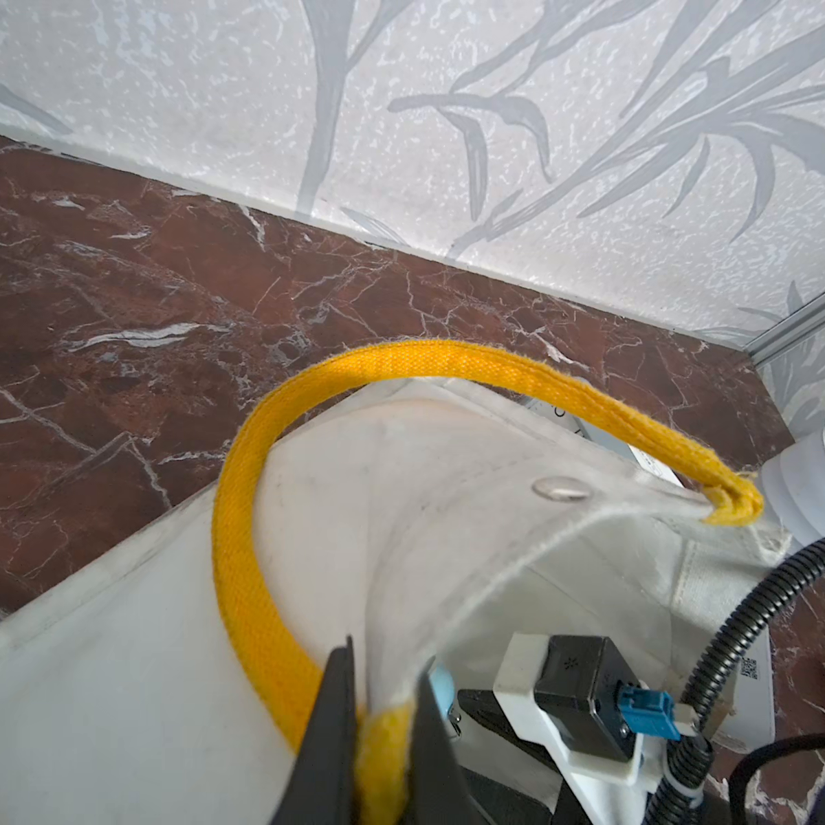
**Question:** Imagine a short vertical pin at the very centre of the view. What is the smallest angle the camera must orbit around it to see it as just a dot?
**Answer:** 41 degrees

